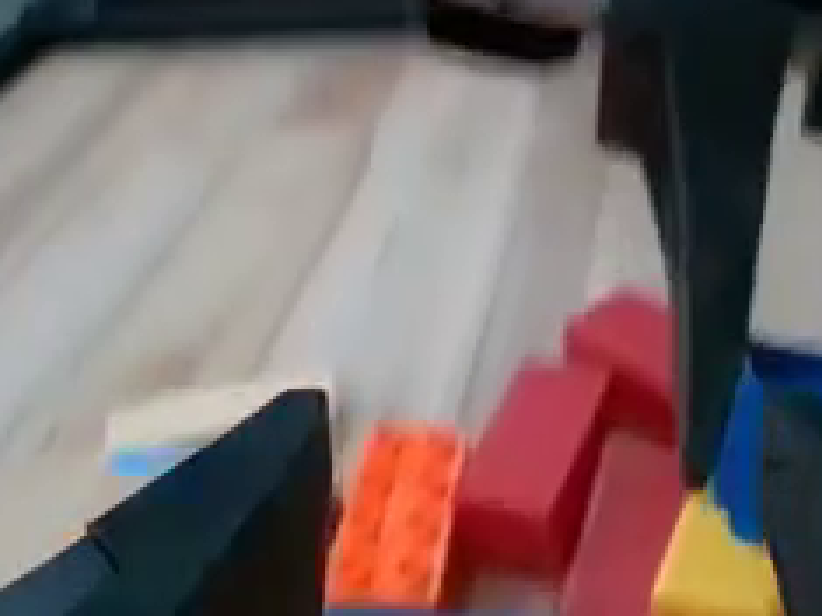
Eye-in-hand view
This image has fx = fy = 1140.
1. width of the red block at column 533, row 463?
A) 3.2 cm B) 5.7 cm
A
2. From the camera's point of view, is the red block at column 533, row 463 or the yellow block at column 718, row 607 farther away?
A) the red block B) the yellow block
A
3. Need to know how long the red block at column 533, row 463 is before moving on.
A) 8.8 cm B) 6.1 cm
B
